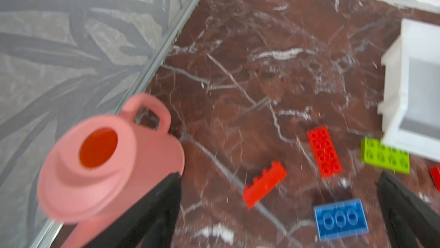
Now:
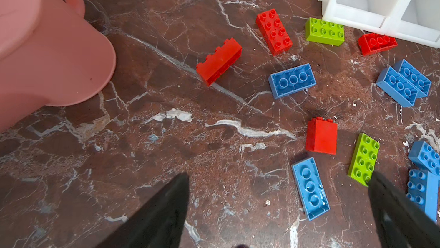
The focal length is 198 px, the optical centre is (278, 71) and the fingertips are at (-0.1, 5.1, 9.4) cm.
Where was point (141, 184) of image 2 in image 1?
out of view
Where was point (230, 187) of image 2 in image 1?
out of view
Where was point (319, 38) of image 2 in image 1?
[377, 164]
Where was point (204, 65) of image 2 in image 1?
[250, 191]
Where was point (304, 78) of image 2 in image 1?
[353, 219]
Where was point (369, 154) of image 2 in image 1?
out of view
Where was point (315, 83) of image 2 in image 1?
[366, 228]
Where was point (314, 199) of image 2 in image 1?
out of view
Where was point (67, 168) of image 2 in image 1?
out of view
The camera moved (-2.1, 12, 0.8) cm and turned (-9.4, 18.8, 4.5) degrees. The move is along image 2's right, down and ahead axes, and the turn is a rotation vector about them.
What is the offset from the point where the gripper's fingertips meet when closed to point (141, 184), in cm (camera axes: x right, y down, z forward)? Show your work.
Same point in image 1: out of view, so can't triangulate
Depth by eye ≈ 22.9 cm
Right of the camera ≈ -15.9 cm
Down from the camera ≈ 12.2 cm
From the fingertips = (right, down, depth) - fingertips = (-15.9, 12.2, 22.9) - (-0.1, 5.1, 9.4) = (-15.8, 7.1, 13.5) cm
Between the fingers? no
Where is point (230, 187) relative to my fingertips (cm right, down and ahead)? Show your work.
Same point in image 1: out of view, so can't triangulate
Depth by eye ≈ 25.0 cm
Right of the camera ≈ -6.1 cm
Down from the camera ≈ 13.6 cm
From the fingertips = (right, down, depth) - fingertips = (-6.1, 13.6, 25.0) - (-0.1, 5.1, 9.4) = (-6.0, 8.5, 15.6) cm
Between the fingers? no
